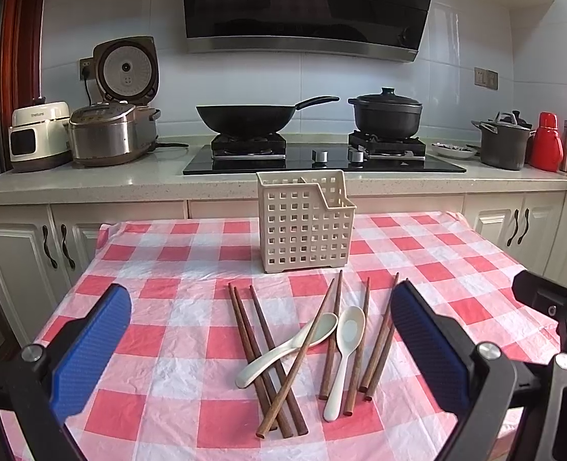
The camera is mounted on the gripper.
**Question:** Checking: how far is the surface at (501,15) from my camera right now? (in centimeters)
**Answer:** 108.8 cm

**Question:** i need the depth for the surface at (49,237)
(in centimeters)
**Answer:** 68.2 cm

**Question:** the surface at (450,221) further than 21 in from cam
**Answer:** Yes

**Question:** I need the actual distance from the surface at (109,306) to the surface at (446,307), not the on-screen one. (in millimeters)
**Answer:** 445 mm

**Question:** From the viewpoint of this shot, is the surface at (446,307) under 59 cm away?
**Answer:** Yes

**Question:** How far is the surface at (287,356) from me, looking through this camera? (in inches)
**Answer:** 13.4 in

